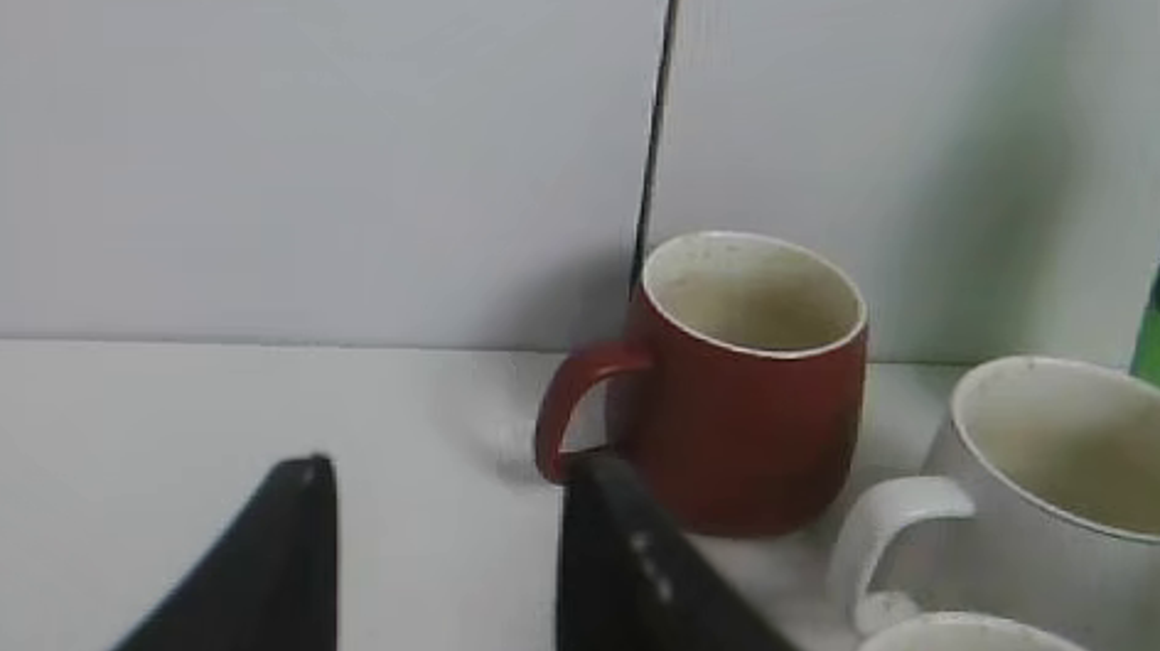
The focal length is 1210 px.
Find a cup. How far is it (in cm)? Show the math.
Location: (738, 362)
Edges: (606, 342), (855, 425)
Apparent size = sqrt((855 - 606)^2 + (425 - 342)^2) = 262 px
Real size ≈ 9.1 cm
Depth = focal length * real size / apparent size = 1210 * 9.1 / 262 = 42.0 cm
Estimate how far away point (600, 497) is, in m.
0.106
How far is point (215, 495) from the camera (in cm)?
45.0
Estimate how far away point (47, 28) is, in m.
0.457
